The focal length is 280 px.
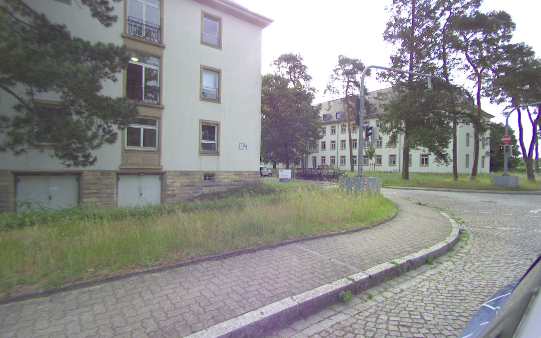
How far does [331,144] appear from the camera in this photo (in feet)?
218

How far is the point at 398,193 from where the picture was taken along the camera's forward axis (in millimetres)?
17442

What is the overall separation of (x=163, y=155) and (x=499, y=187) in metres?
24.8

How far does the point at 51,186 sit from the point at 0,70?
10210 millimetres

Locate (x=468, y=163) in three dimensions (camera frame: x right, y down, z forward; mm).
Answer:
(34037, -357, 47259)

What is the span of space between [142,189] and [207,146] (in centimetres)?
662

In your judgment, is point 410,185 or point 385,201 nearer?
point 385,201

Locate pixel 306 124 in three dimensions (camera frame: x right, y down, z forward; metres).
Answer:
(4.79, -4.79, 33.48)

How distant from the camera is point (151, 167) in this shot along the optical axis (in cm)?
1633

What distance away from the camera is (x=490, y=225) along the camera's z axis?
317 inches

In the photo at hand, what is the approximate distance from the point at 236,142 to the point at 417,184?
15196 millimetres

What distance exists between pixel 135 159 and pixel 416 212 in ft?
46.3

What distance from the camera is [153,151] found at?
53.7 feet

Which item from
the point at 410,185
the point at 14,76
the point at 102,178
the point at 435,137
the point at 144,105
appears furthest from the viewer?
the point at 410,185

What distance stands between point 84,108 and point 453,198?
17118 millimetres

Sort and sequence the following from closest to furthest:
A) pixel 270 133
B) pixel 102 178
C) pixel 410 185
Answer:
pixel 102 178 < pixel 410 185 < pixel 270 133

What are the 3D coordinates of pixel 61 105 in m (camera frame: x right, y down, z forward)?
(-6.90, -1.95, 9.41)

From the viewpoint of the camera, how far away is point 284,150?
36.0m

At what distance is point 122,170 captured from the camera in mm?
15411

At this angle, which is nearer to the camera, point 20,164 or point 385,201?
point 385,201

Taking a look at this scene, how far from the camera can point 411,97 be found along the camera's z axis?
79.2 feet

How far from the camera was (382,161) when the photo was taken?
5588 cm

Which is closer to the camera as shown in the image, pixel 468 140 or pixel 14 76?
pixel 14 76
